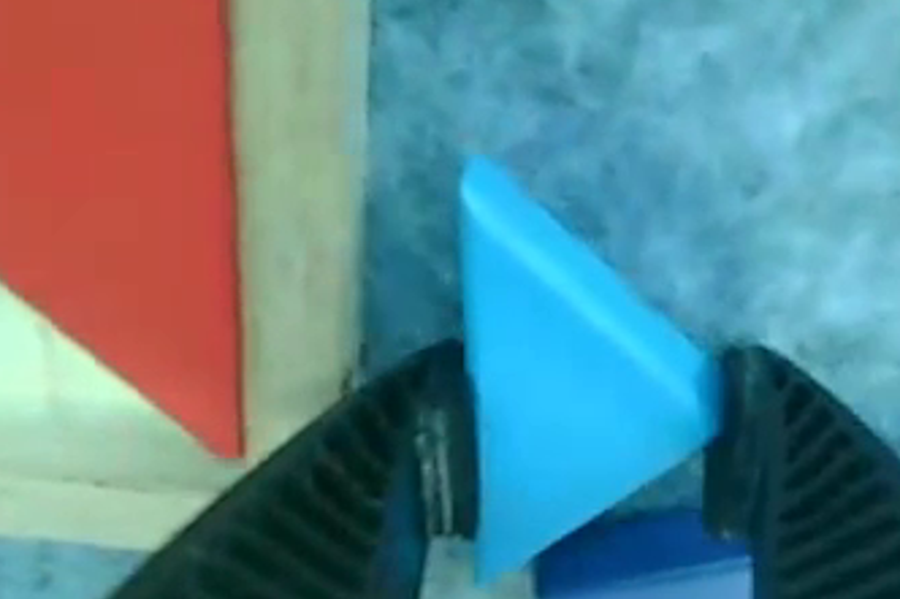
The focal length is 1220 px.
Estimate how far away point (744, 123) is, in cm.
11.2
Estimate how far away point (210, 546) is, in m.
0.092
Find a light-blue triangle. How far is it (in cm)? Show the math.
Pixel: (592, 391)
Edges: (469, 370), (707, 358)
Size in pixels = sqrt((707 - 469)^2 + (370 - 358)^2) = 238 px
Actual size: about 2.3 cm
Depth = focal length * actual size / size in pixels = 1220 * 2.3 / 238 = 11.8 cm
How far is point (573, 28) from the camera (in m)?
0.108
